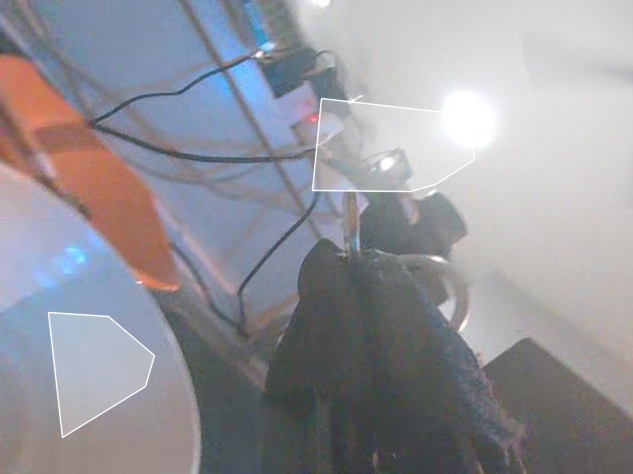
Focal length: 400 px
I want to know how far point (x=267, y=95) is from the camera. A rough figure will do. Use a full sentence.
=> Point (x=267, y=95) is at a depth of 49 cm.
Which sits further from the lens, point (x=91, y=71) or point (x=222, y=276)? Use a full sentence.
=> Between point (x=222, y=276) and point (x=91, y=71), the object deeper in the scene is point (x=222, y=276).
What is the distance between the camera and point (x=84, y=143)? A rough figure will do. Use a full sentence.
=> In camera coordinates, point (x=84, y=143) has a depth of 35 cm.
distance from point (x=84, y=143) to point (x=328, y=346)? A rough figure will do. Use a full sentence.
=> distance from point (x=84, y=143) to point (x=328, y=346) is roughly 37 cm
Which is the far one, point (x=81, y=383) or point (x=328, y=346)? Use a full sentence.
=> Looking at point (x=81, y=383) and point (x=328, y=346), the one further back is point (x=81, y=383).
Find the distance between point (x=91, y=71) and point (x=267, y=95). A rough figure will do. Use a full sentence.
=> The distance from point (x=91, y=71) to point (x=267, y=95) is 19 cm.
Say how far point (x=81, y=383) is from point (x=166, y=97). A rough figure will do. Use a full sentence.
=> As the crow flies, point (x=81, y=383) to point (x=166, y=97) is 37 cm.
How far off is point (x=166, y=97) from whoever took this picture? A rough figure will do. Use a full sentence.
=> Looking through the camera, point (x=166, y=97) is about 46 cm away.
